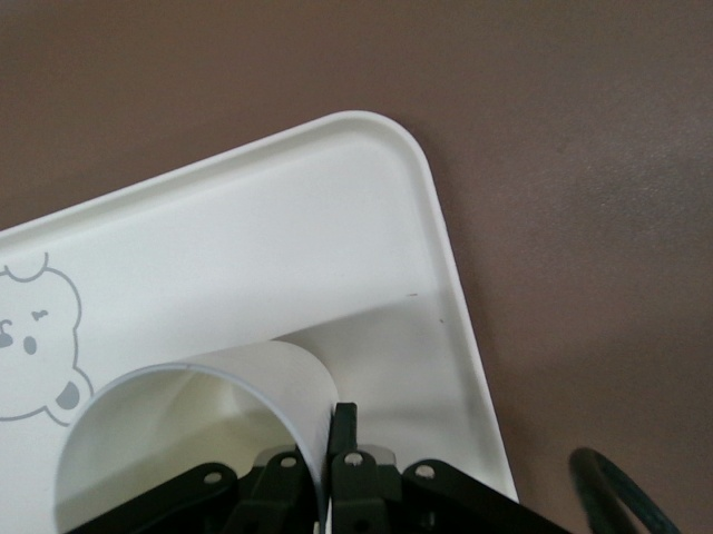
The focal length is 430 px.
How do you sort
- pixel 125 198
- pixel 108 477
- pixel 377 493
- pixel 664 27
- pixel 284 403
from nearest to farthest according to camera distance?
pixel 377 493 → pixel 284 403 → pixel 108 477 → pixel 664 27 → pixel 125 198

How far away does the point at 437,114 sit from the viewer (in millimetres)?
182

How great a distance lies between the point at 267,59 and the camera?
0.196m

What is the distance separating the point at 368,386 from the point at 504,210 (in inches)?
3.72

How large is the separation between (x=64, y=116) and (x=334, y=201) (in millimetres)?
152

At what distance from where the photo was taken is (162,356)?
0.208 m

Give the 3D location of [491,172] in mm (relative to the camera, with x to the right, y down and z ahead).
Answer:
(55, -40, 178)

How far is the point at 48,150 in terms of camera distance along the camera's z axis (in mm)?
221

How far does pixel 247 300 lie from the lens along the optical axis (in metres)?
0.199

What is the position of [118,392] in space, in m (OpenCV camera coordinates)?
(-0.076, 0.039, 0.136)

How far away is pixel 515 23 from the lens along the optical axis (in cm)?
17.5

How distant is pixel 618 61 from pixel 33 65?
0.277 metres

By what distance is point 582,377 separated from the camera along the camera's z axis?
172 millimetres

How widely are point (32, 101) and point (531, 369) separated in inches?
10.91

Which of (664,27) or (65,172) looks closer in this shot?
(664,27)

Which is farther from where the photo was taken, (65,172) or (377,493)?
(65,172)

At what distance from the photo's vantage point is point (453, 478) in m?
0.107

